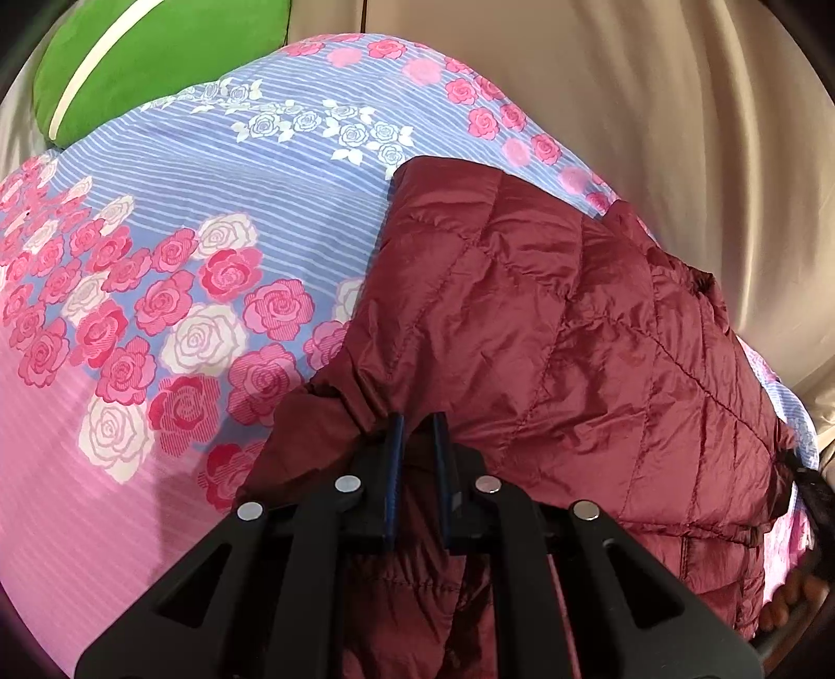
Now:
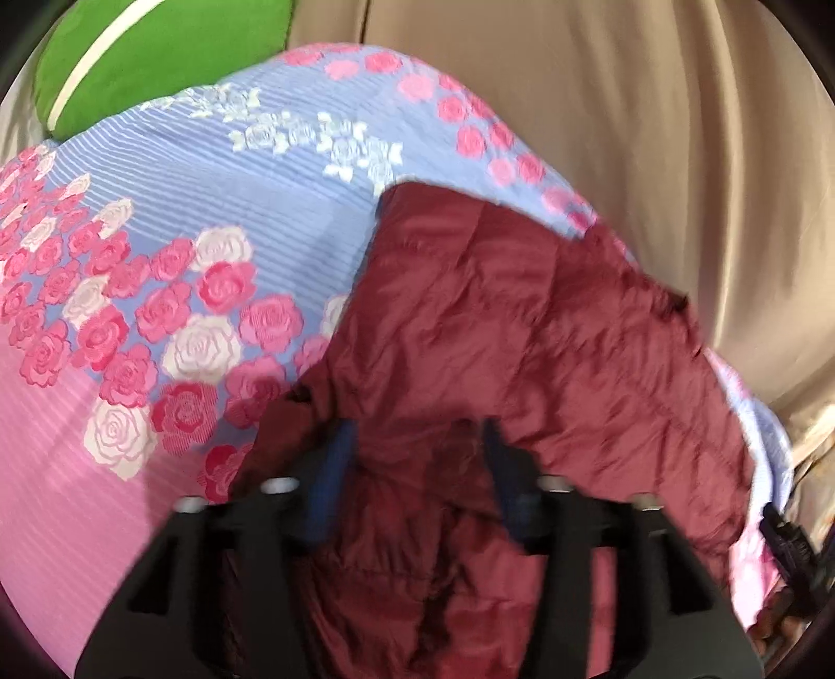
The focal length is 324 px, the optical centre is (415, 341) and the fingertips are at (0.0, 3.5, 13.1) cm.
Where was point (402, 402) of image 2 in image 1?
[432, 393]
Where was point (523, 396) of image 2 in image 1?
[561, 377]
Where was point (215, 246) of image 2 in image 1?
[219, 234]
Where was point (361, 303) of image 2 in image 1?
[379, 288]
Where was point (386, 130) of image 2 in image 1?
[394, 113]
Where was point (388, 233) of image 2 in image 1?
[402, 211]
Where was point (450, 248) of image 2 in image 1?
[470, 223]
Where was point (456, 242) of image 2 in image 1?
[476, 216]
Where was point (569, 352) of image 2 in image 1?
[606, 326]
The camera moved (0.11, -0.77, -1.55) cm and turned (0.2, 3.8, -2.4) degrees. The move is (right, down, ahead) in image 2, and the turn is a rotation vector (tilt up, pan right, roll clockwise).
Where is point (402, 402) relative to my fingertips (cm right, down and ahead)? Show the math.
In image 1: (432, 393)
Lens distortion: small
With the camera's turn undone = (432, 393) rotated by (-0.2, -3.8, 2.4) degrees = (408, 394)
Parallax in y = 394 - 402 = -8 px, too small to triangulate
Depth ≈ 13.0 cm
Right of the camera = (x - centre x) × depth / focal length = (402 - 415) × 13.0 / 324 = -0.5 cm
Down from the camera = (y - centre y) × depth / focal length = (402 - 341) × 13.0 / 324 = 2.4 cm
From the fingertips = (right, down, depth) - fingertips = (-0.5, 2.4, 13.0) - (0.0, 3.5, 13.1) = (-0.5, -1.1, -0.1) cm
Between the fingers? yes
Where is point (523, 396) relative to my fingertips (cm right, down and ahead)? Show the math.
In image 1: (561, 377)
Lens distortion: small
With the camera's turn undone = (561, 377) rotated by (-0.2, -3.8, 2.4) degrees = (534, 383)
Parallax in y = 383 - 396 = -13 px
Pixels from centre = 383 - 341 = 42 px
Depth = (focal length × move down - pixels from centre × move ahead) / parallax = (324 × (-0.77) - 42 × (-1.55)) / (-13) = (-249.48 - (-65.1)) / (-13) = -184.38 / (-13) = 14.2 cm
Right of the camera ≈ 5.0 cm
Down from the camera ≈ 2.5 cm
From the fingertips = (right, down, depth) - fingertips = (5.0, 2.5, 14.2) - (0.0, 3.5, 13.1) = (5.0, -1.0, 1.1) cm
Between the fingers? maybe
